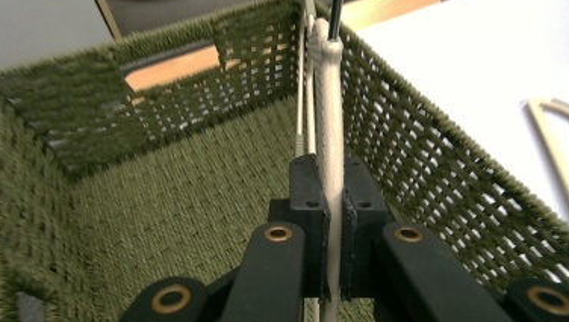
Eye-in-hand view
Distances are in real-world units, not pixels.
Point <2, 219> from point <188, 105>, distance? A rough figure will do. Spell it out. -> seven inches
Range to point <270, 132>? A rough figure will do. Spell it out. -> fourteen inches
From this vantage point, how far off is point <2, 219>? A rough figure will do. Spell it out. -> seven inches
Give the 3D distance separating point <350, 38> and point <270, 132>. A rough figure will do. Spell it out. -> five inches
